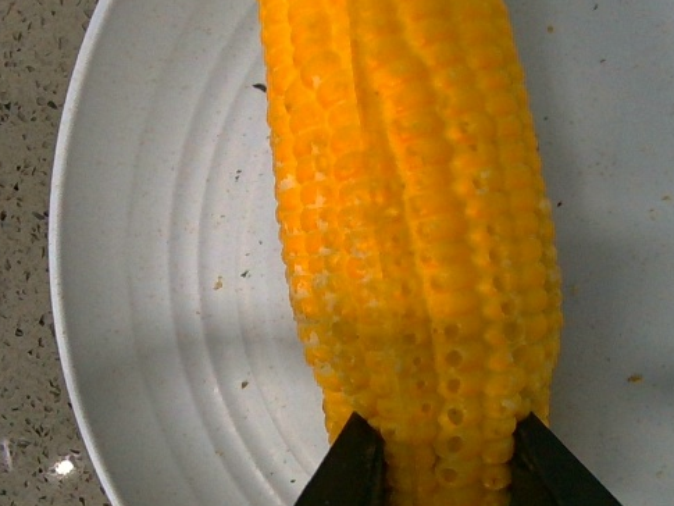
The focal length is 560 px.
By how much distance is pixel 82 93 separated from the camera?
4.43 inches

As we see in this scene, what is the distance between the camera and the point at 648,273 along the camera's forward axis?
111 mm

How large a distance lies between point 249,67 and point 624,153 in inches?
3.20

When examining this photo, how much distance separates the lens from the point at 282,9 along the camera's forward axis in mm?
89

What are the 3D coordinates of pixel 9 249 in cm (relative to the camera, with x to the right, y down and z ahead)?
(-8.9, -0.1, 15.8)

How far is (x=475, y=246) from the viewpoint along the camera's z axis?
7.8 centimetres

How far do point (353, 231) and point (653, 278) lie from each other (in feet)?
0.23

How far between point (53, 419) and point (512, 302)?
0.14 meters

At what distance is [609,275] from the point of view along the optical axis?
0.11 m

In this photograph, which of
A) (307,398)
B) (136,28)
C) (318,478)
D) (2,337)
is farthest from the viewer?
(2,337)

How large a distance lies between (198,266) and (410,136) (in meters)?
0.07

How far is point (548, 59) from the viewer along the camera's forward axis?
0.11 metres

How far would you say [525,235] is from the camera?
0.270 feet

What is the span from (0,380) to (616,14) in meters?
0.18

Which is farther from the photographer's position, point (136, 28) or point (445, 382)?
point (136, 28)

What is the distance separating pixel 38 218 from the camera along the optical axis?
154 mm

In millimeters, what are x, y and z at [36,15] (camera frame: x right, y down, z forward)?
(-75, -60, 148)

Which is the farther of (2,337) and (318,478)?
(2,337)

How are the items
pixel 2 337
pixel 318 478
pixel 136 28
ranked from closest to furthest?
1. pixel 318 478
2. pixel 136 28
3. pixel 2 337

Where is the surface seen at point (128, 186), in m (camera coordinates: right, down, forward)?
(-0.044, -0.014, 0.122)

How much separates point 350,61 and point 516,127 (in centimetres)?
2.6

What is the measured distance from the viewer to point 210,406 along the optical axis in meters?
0.13

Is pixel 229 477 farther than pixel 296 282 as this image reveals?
Yes
